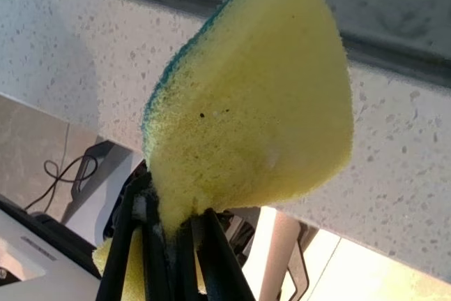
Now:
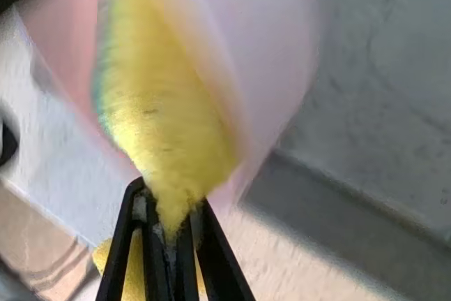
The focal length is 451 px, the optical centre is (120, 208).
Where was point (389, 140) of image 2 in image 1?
out of view
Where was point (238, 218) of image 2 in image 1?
[120, 6]
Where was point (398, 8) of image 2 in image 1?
out of view
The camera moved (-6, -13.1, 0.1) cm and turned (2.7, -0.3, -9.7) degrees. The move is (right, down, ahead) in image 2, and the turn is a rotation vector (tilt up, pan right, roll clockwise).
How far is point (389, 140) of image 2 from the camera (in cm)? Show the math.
In image 1: out of view, so can't triangulate
Estimated depth ≈ 44.7 cm
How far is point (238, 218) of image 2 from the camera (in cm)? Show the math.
In image 1: (120, 6)
Lens distortion: small
Corrected for the turn = (120, 6) rotated by (-2.7, 0.3, 9.7) degrees = (154, 34)
Disparity in y = 34 − 218 = -184 px
Pixels from centre = 34 − 208 = -174 px
Depth = (focal length × move down − pixels from centre × move ahead) / disparity = (451 × (-13.1) − (-174) × 0.1) / (-184) = (-5908.1 − (-17.4)) / (-184) = -5890.7 / (-184) = 32.0 cm
